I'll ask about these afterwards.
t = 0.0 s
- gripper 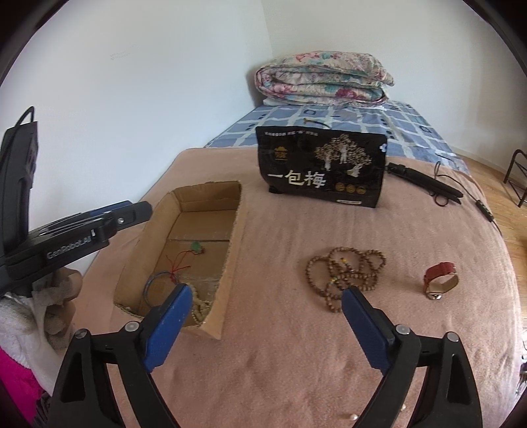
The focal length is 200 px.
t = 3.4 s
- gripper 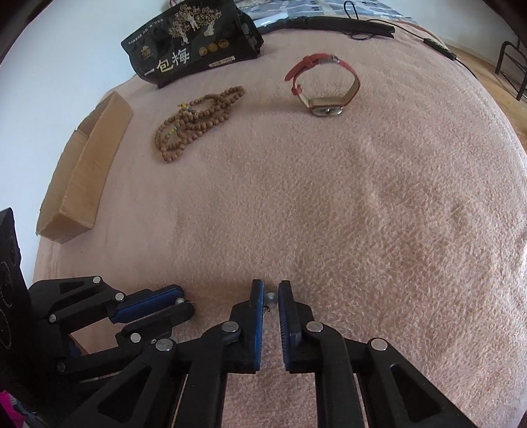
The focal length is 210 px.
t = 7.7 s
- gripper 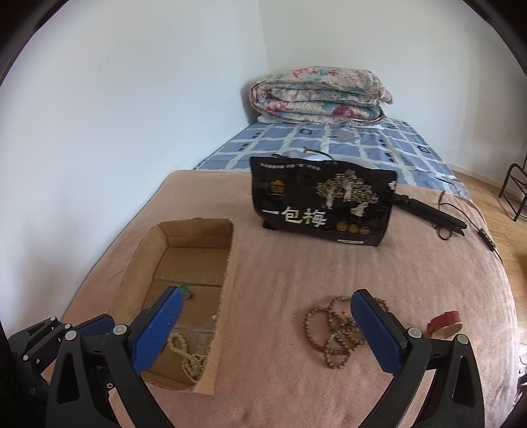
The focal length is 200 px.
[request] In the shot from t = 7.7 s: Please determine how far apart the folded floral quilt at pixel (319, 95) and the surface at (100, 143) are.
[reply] approximately 96.5cm
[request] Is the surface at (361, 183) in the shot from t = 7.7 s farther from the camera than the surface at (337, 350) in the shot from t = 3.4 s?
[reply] yes
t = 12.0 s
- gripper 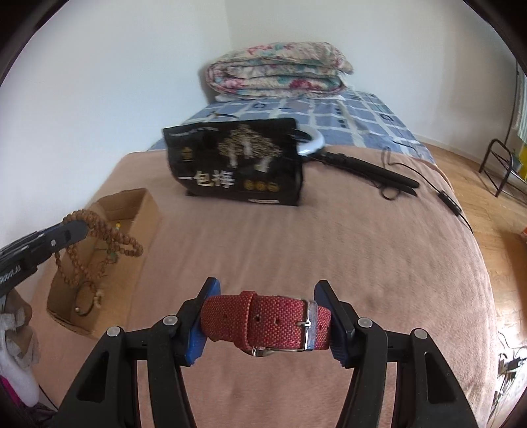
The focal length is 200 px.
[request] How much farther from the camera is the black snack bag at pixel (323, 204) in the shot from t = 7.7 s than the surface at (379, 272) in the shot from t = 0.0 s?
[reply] 6.1cm
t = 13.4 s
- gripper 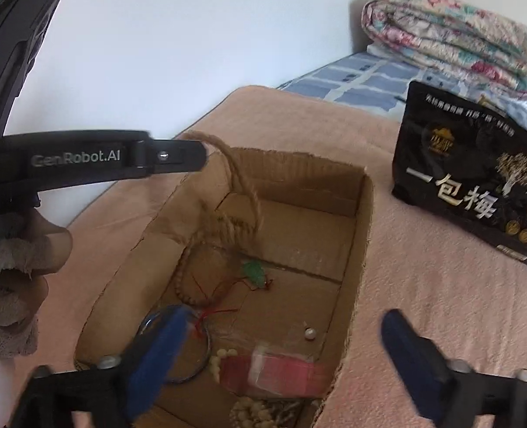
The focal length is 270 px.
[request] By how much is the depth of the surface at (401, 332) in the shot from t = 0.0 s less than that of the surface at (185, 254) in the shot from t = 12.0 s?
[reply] 22.3cm
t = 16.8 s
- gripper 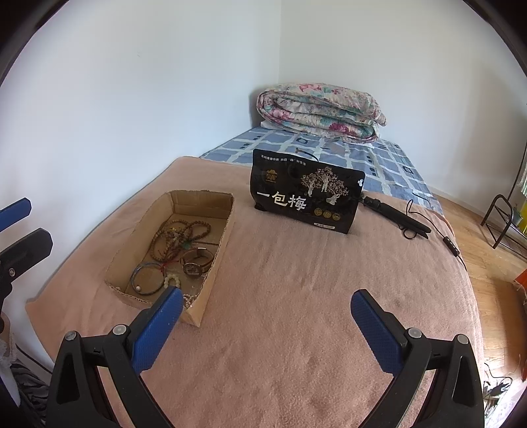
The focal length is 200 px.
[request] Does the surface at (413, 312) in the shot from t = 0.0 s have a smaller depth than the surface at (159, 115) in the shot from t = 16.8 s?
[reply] yes
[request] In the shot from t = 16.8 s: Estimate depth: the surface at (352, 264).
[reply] approximately 35.9cm
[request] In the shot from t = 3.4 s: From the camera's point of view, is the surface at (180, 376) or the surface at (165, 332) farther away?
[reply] the surface at (165, 332)
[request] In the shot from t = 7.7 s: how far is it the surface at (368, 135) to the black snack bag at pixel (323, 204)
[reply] approximately 73.2cm
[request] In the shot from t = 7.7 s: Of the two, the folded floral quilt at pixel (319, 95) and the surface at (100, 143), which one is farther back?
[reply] the folded floral quilt at pixel (319, 95)
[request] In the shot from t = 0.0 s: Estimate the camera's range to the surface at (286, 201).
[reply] approximately 39.9cm
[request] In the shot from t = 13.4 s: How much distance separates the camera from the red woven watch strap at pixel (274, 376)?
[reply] approximately 17.5cm
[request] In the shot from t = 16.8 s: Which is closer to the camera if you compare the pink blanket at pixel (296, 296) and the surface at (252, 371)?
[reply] the surface at (252, 371)
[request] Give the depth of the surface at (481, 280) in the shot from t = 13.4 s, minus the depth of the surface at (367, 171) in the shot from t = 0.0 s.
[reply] -10.6cm
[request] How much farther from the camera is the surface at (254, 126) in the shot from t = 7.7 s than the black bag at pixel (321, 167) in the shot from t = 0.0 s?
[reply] 68.0cm
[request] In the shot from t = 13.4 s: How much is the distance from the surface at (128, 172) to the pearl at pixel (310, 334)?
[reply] approximately 17.7cm
